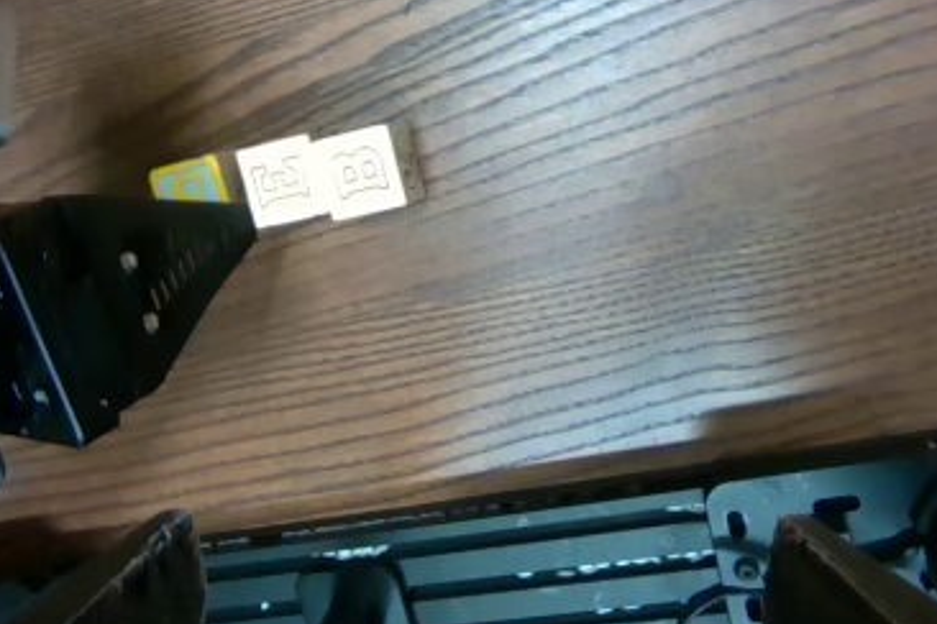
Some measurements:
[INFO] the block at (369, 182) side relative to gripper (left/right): Left.
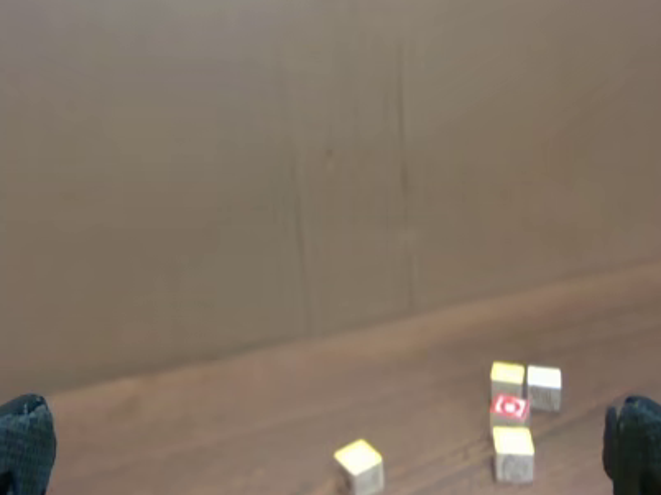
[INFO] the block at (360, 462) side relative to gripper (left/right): Right.
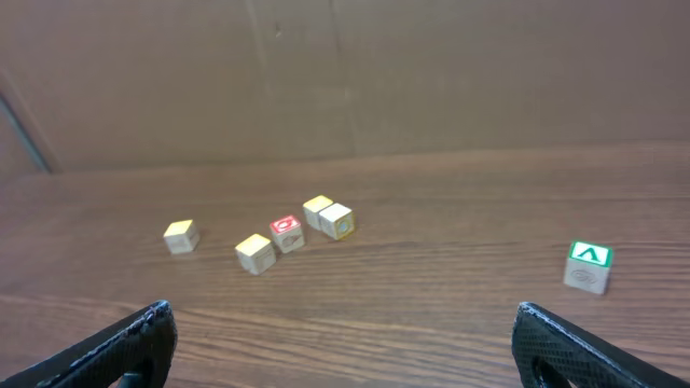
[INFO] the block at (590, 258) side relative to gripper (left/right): Right.
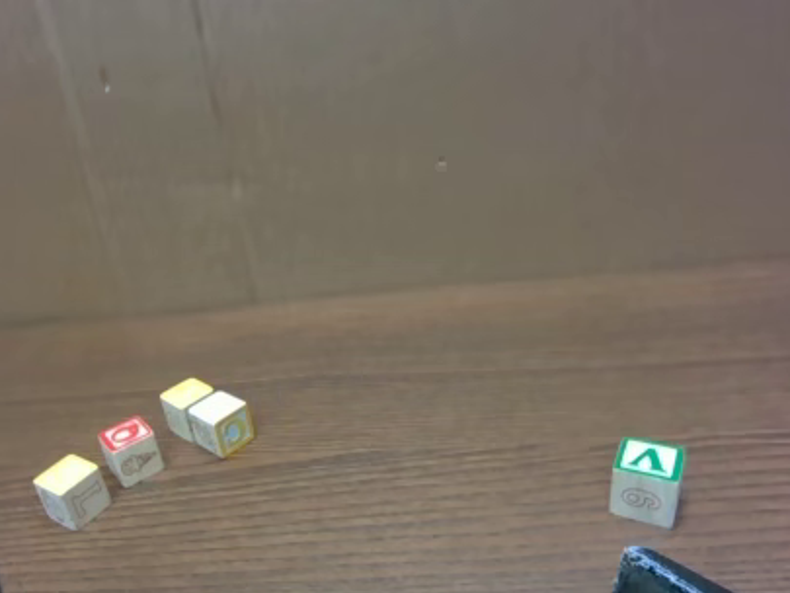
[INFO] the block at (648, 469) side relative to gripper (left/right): Right.
